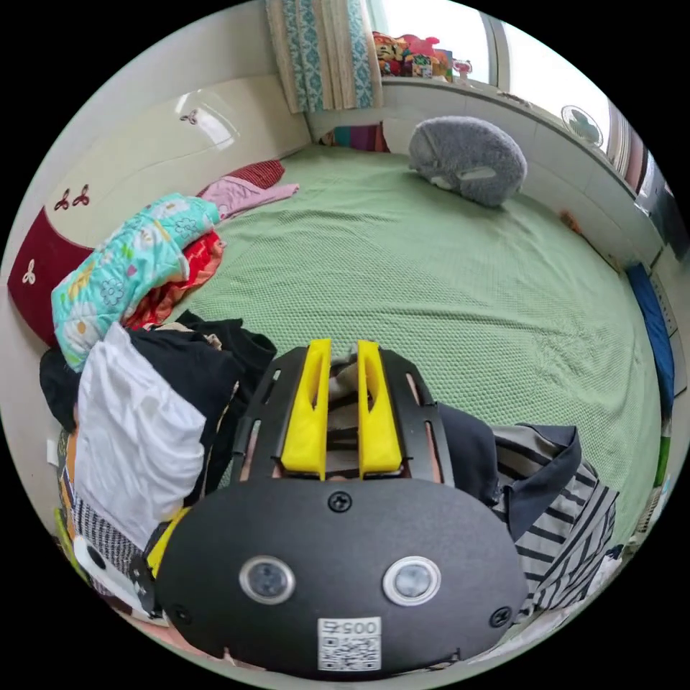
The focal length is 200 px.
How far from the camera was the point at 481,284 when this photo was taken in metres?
0.30

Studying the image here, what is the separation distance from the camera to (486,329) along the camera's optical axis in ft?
0.86

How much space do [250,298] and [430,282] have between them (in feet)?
1.03

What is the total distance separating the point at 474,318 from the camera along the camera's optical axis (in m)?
0.27

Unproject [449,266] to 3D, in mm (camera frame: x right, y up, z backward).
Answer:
(189, 155, -326)

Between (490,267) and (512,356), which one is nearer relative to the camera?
(512,356)

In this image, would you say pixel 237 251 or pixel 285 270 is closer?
pixel 285 270

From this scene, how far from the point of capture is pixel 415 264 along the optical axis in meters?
0.33

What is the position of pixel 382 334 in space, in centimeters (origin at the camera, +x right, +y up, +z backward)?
(4.7, 2.1, -26.8)

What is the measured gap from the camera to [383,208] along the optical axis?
0.43m

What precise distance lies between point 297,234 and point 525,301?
49.5 cm

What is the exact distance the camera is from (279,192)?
0.51 metres

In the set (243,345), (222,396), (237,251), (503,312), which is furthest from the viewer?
(237,251)

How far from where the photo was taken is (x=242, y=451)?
62 millimetres

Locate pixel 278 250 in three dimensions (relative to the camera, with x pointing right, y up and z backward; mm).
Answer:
(-147, 212, -383)

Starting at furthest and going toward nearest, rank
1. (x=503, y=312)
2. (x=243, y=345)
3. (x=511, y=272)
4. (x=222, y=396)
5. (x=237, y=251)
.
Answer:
(x=237, y=251), (x=511, y=272), (x=503, y=312), (x=243, y=345), (x=222, y=396)

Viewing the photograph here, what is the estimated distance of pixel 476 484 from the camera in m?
0.15

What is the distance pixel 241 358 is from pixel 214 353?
0.04 meters

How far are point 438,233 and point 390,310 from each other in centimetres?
26.0

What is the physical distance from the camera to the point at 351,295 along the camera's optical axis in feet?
0.99

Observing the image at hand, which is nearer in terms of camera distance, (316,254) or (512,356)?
(512,356)

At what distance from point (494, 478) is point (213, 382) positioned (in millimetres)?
275

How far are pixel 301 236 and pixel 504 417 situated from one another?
49.1 centimetres
